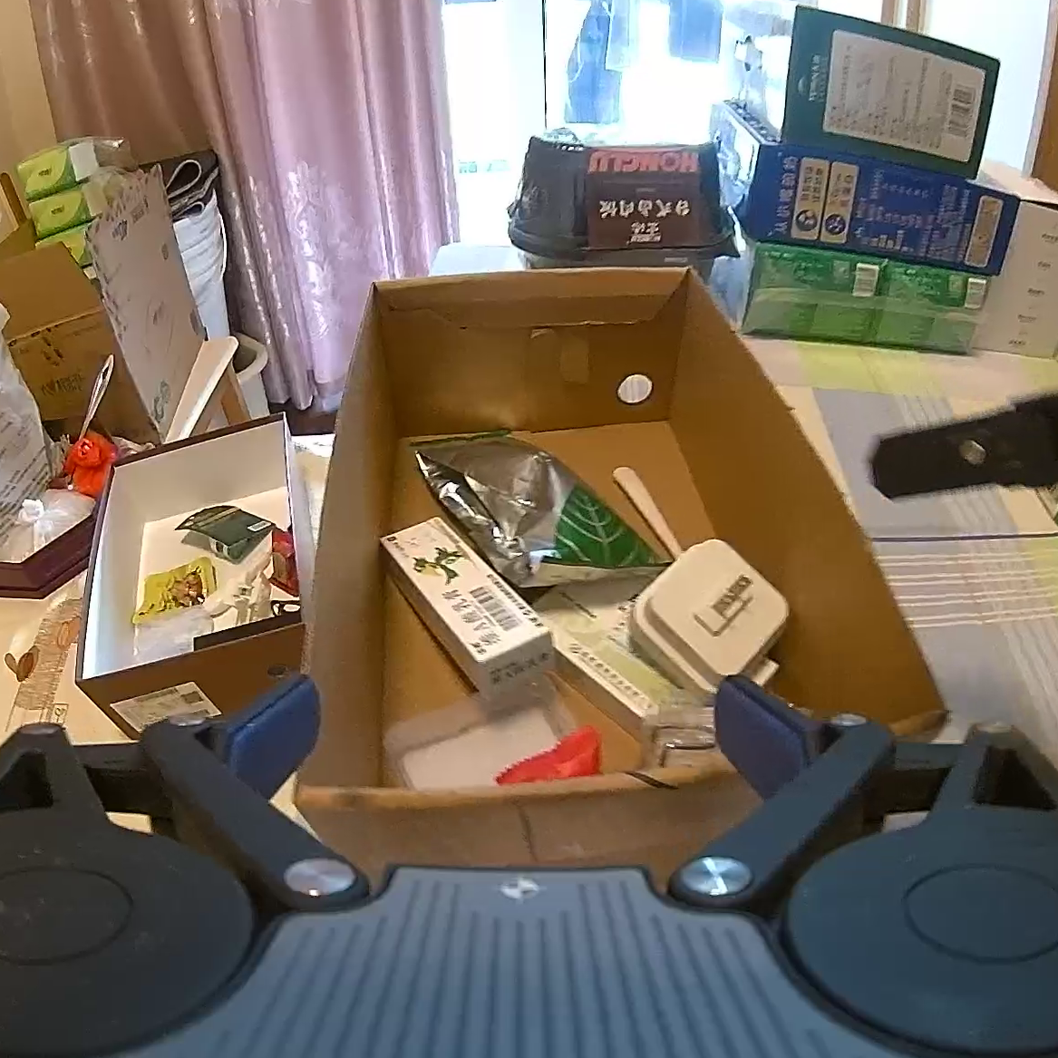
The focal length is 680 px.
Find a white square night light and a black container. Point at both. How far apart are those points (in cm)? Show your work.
White square night light: pixel (710, 608), depth ~ 30.0 cm
Black container: pixel (624, 205), depth ~ 51.3 cm
Difference across the image ~ 30.0 cm
Depth difference = 51.3 - 30.0 = 21.3 cm
Distance = sqrt(difference across the image**2 + depth difference**2) = sqrt(30.0**2 + 21.3**2) = 36.8 cm
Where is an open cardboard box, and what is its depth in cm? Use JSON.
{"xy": [805, 486], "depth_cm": 29.0}
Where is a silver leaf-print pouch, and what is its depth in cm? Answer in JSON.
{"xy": [524, 513], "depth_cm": 36.7}
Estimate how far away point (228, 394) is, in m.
1.270
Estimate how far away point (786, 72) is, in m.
0.423
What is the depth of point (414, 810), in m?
0.177
